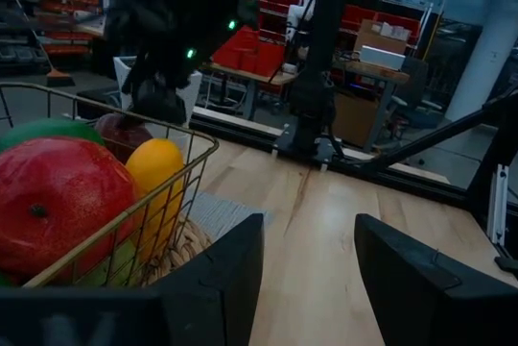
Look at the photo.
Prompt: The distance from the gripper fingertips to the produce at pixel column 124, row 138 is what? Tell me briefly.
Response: I'd put it at 26.5 centimeters.

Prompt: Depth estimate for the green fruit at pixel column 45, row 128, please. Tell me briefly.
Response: Roughly 21.2 centimeters from the viewpoint.

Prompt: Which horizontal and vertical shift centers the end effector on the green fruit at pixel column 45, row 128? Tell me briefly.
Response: The offset is 17.6 centimeters left and 1.4 centimeters up.

